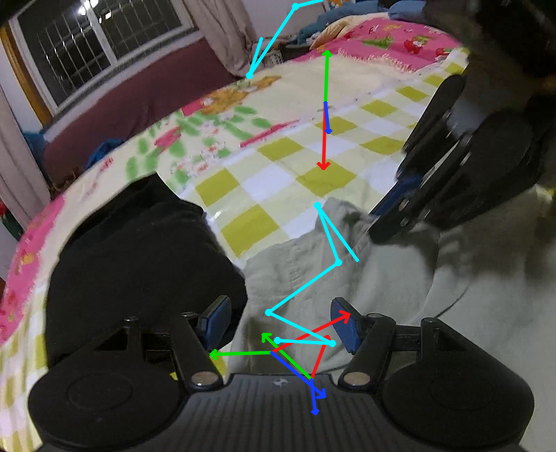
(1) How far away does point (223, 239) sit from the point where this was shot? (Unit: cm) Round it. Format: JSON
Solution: {"answer_cm": 30}
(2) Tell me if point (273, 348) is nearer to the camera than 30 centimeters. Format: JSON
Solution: {"answer": true}
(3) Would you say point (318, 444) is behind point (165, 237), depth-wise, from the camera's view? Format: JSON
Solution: {"answer": false}
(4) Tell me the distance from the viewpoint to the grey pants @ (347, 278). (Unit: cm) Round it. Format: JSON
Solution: {"answer_cm": 18}
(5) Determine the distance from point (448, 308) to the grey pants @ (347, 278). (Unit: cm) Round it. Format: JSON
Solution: {"answer_cm": 8}
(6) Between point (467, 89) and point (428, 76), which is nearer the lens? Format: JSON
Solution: {"answer": "point (467, 89)"}
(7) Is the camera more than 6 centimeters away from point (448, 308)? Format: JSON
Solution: {"answer": true}
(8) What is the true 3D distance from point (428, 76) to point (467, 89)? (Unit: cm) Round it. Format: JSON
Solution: {"answer_cm": 52}
